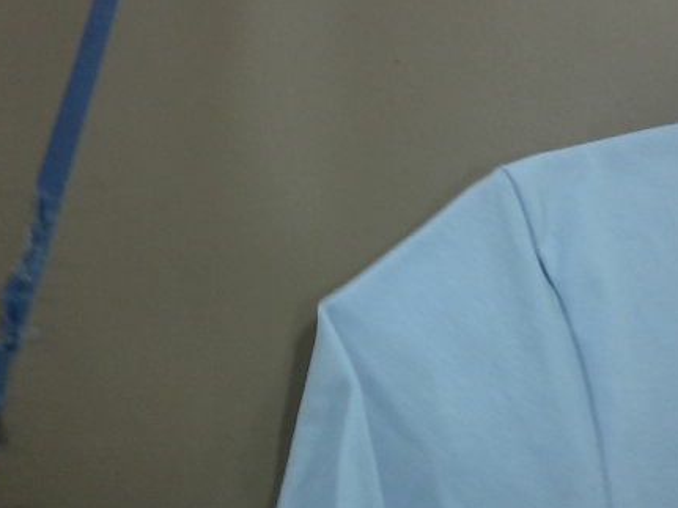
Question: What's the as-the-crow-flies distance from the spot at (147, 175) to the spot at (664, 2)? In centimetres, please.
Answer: 26.0

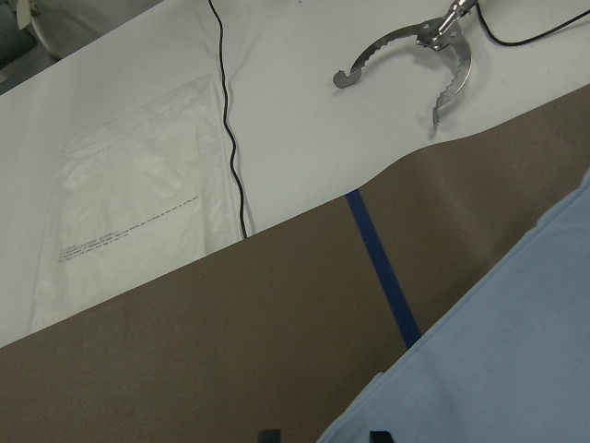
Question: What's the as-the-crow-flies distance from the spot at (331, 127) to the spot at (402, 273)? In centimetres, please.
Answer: 27.2

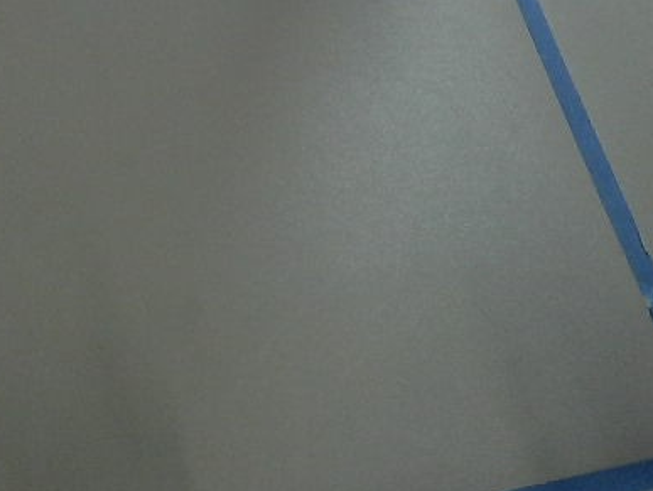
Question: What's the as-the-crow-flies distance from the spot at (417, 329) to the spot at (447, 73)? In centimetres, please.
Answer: 11.6

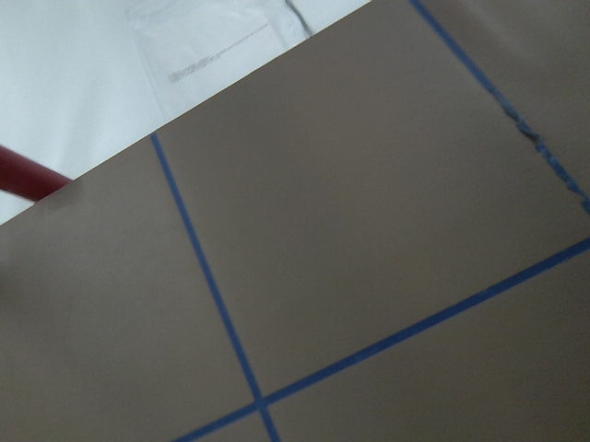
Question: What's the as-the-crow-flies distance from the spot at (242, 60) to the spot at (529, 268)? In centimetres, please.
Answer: 54.9

